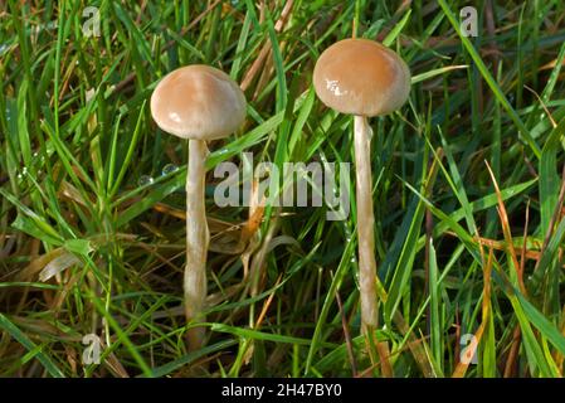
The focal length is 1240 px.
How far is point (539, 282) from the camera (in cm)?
32.7
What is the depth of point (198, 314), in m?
0.332
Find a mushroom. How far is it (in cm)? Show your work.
Position in the image: (361, 97)
Edges: (359, 39), (366, 329)
Size in pixels = sqrt((366 - 359)^2 + (329 - 39)^2) = 290 px
Real size ≈ 7.1 cm
Distance from the camera = focal length * real size / size in pixels = 1240 * 7.1 / 290 = 30.4 cm
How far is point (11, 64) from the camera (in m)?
0.396
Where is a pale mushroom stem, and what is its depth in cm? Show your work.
Position in the image: (364, 222)
Edges: (361, 116), (369, 330)
Size in pixels = sqrt((369 - 361)^2 + (330 - 116)^2) = 214 px
Real size ≈ 5.6 cm
Distance from the camera = focal length * real size / size in pixels = 1240 * 5.6 / 214 = 32.4 cm
